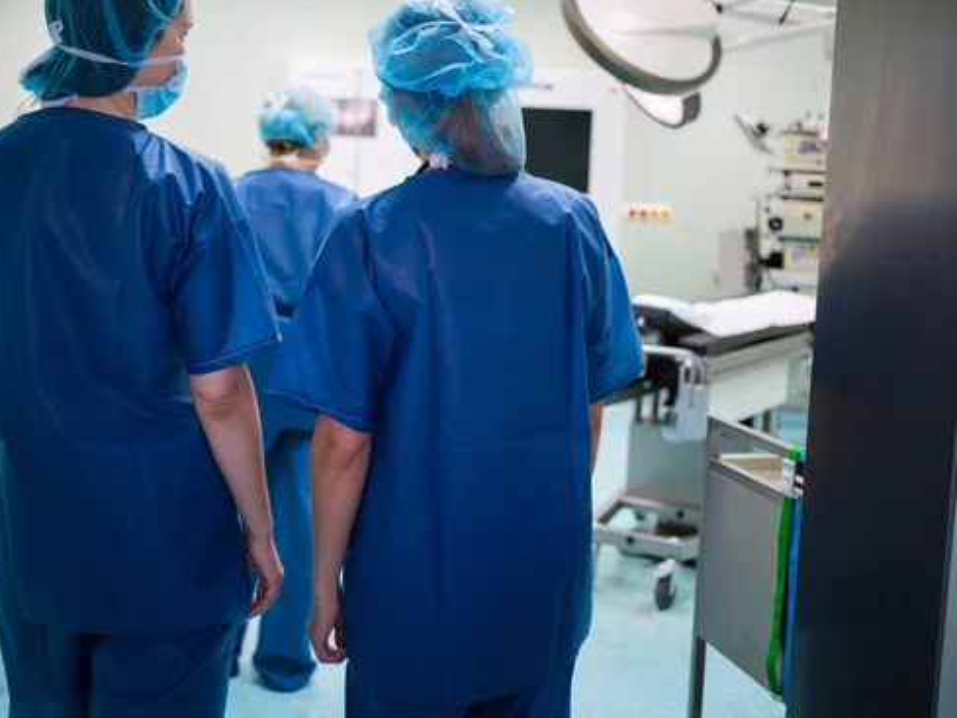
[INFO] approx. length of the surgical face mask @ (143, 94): 0.22 meters
